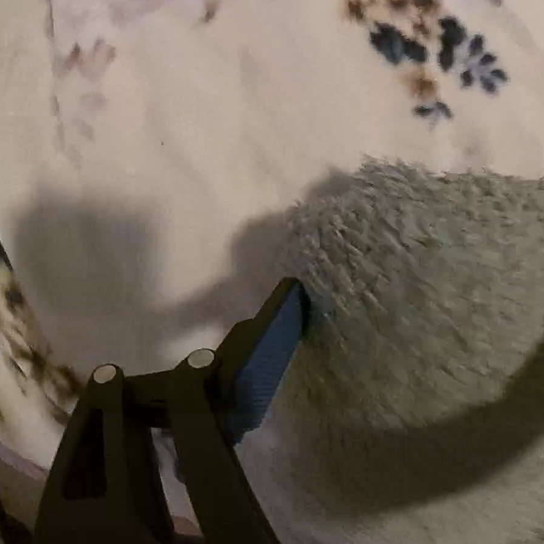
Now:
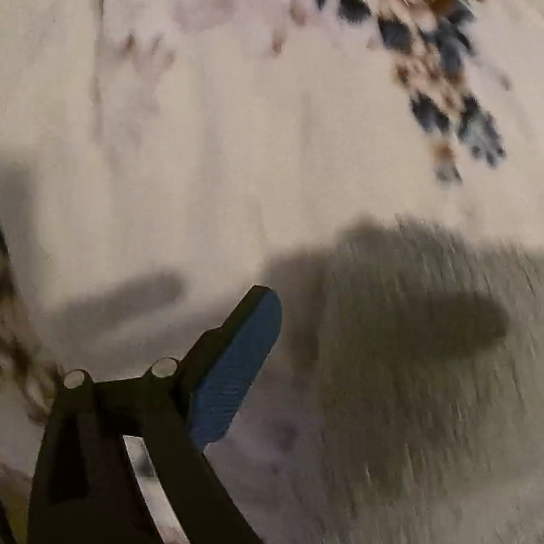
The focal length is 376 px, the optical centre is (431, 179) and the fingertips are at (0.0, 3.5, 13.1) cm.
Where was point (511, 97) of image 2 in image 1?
[506, 13]
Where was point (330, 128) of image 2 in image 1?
[276, 79]
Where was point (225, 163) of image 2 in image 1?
[170, 138]
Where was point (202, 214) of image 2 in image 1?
[159, 192]
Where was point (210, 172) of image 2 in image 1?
[157, 149]
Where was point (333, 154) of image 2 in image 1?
[281, 106]
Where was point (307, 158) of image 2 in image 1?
[253, 115]
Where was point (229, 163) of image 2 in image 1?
[173, 136]
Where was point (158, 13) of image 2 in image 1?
[98, 18]
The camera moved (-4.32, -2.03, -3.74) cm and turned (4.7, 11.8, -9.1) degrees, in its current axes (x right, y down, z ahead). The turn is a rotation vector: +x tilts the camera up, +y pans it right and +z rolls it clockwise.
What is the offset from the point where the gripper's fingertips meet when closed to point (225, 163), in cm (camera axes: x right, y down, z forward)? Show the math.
Same point in image 1: (170, 138)
Lens distortion: too large to triangulate
Estimated depth ~ 14.4 cm
Right of the camera ~ -8.9 cm
Down from the camera ~ -0.7 cm
Offset = (right, down, depth) - fingertips = (-8.9, -0.7, 14.4) - (0.0, 3.5, 13.1) = (-8.9, -4.2, 1.3) cm
Is that point where the fingertips would close? no
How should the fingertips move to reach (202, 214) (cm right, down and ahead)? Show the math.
Same point in image 1: (159, 192)
Lens distortion: too large to triangulate
Estimated depth ~ 13.7 cm
Right of the camera ~ -9.7 cm
Down from the camera ~ 1.5 cm
Offset = (right, down, depth) - fingertips = (-9.7, 1.5, 13.7) - (0.0, 3.5, 13.1) = (-9.7, -2.0, 0.6) cm
Is that point where the fingertips would close? no
